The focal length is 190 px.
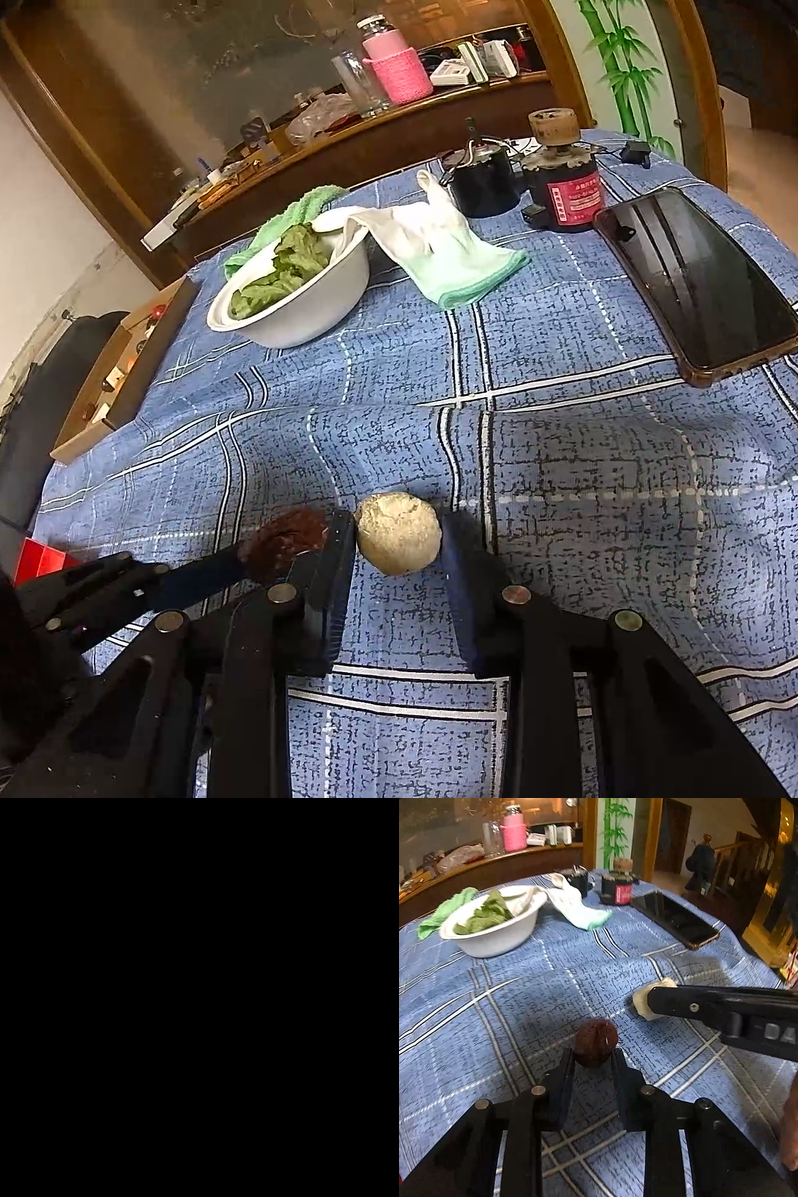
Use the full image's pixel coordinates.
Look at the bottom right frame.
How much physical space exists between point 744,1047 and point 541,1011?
0.479 ft

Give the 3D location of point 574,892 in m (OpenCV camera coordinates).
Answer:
(-0.035, -0.163, 0.258)

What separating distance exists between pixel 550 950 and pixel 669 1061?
167 millimetres

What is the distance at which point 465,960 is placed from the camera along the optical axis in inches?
7.94

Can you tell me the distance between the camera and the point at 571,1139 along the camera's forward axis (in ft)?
0.321

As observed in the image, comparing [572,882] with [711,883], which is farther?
[711,883]

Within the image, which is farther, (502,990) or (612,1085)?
(502,990)

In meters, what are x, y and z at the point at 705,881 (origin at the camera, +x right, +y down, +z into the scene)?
(1.574, -1.711, 2.043)

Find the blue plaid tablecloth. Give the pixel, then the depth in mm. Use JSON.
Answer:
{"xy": [520, 994], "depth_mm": 149}

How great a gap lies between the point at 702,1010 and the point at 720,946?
214 millimetres

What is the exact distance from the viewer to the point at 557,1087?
78 mm

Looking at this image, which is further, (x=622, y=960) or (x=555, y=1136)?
(x=622, y=960)

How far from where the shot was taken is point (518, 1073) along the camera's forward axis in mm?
125

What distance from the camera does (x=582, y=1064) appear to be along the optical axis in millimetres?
116

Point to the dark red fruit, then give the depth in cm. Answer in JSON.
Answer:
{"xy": [596, 1042], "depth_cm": 11.8}

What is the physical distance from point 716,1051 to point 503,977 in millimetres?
218

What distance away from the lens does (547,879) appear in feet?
1.243

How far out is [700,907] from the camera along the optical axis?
204.7 centimetres

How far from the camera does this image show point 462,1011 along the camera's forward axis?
0.461 feet
